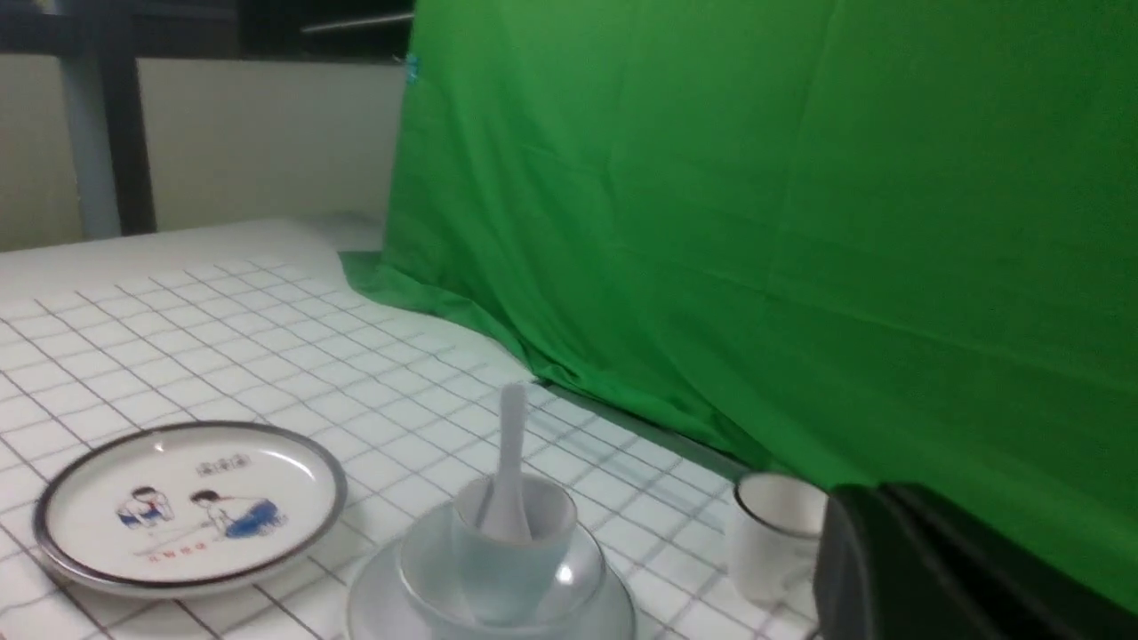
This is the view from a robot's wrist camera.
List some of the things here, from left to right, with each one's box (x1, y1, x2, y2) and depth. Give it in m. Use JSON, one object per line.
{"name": "round white tray", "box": [34, 421, 347, 598], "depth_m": 0.559}
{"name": "green cloth", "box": [344, 0, 1138, 612], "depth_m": 0.662}
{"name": "white plastic spoon", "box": [479, 384, 532, 543], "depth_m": 0.486}
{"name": "white mug", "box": [726, 473, 828, 618], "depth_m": 0.524}

